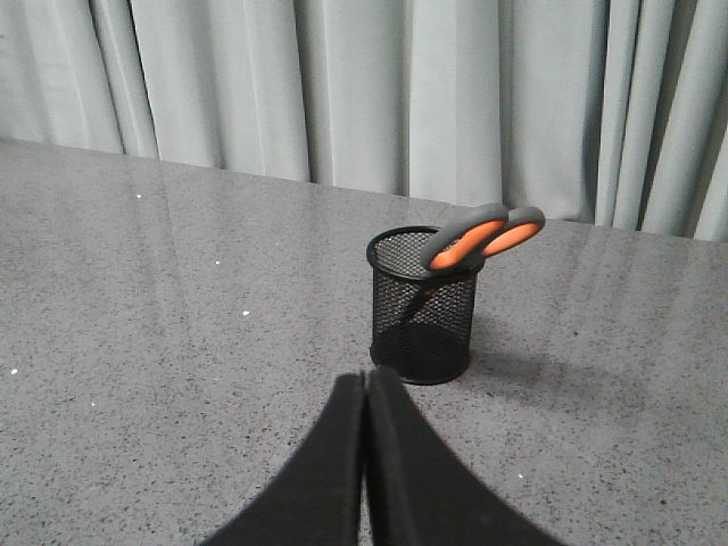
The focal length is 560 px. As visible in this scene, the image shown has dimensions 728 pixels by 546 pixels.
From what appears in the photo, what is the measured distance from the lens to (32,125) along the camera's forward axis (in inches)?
39.61

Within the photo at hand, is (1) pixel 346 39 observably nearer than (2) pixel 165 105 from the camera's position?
Yes

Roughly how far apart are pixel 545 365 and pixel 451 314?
0.09 metres

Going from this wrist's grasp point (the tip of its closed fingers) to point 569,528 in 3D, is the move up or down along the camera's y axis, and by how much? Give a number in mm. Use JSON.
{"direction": "down", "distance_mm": 121}

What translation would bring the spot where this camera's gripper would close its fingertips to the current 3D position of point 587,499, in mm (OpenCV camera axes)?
(131, 112, 221)

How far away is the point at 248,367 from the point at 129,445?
10.4 centimetres

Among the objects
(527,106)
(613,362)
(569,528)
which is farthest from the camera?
(527,106)

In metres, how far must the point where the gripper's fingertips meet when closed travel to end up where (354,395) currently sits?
0.02

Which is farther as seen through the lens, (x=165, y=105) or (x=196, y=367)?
(x=165, y=105)

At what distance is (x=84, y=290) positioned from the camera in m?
0.55

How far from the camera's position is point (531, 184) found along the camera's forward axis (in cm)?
76.4

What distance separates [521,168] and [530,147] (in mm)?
31

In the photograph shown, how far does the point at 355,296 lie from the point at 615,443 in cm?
26.1

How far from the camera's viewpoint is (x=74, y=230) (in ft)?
2.23

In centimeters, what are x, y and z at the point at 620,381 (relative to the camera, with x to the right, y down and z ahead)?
(19.5, 9.4, 43.5)

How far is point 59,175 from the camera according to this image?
850 mm

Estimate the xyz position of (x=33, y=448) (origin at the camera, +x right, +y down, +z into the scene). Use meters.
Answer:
(-0.222, 0.125, 0.373)

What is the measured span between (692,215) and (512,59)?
0.30 m

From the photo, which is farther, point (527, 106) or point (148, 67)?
point (148, 67)

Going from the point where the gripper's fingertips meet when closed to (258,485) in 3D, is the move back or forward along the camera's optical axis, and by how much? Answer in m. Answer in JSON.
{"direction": "forward", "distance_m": 0.230}

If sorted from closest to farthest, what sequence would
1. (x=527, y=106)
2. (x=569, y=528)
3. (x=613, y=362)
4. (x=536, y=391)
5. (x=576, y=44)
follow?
(x=569, y=528)
(x=536, y=391)
(x=613, y=362)
(x=576, y=44)
(x=527, y=106)

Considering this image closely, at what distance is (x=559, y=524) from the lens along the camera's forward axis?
12.72 inches

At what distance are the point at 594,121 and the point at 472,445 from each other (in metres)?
0.49

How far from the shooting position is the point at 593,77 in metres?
0.67

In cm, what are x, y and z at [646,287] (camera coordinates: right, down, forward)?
(28.0, 2.6, 56.6)

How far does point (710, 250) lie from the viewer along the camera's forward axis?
63.3 cm

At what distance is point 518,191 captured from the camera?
2.538 ft
